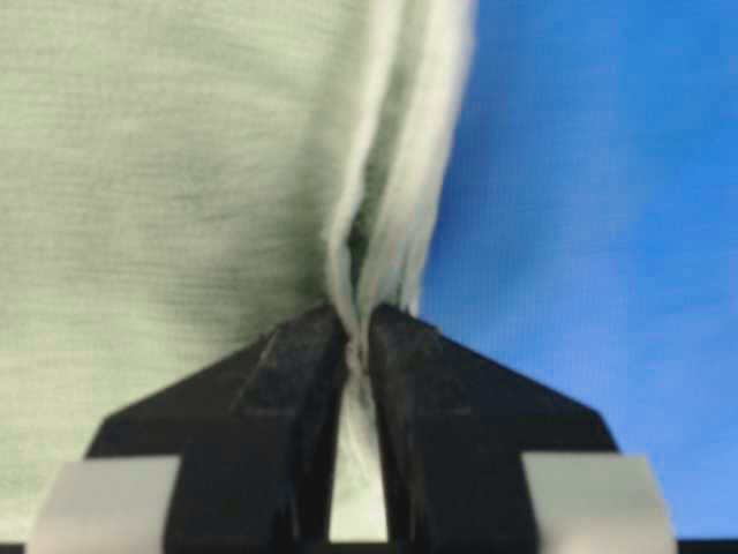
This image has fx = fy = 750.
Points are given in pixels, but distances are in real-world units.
> I'd like to know the distance between the spot at (527,406) and the spot at (419,420).
1.4 cm
> Guess how far the spot at (242,386) is from the lens.
(1) 21.5 cm
(2) 9.8 cm
(3) 4.5 cm
(2)
> From this vantage point, how far off is the spot at (275,414)?
(1) 0.9 cm
(2) 1.9 cm
(3) 4.1 cm
(4) 9.0 cm
(4)
> Does the spot at (418,424) sit beyond the 4 cm mark from the camera?
(1) Yes
(2) No
(1)
> What's the range from the camera to the spot at (413,436)?
(1) 8.9 cm
(2) 5.4 cm
(1)
